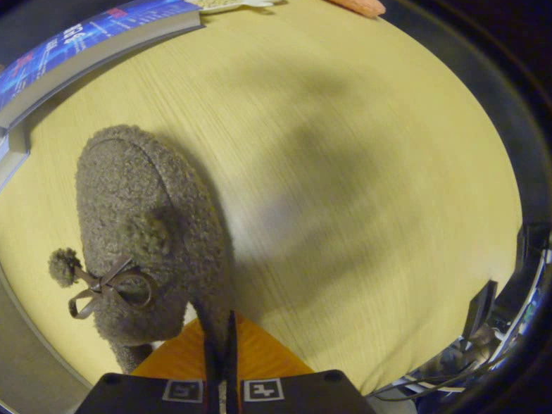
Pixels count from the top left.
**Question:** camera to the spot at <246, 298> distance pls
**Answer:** 152 mm

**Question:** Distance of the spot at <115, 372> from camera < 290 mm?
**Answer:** Yes

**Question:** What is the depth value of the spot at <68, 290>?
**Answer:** 133 mm

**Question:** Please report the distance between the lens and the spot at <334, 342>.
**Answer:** 157 mm

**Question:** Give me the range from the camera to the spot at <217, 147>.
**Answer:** 161 mm

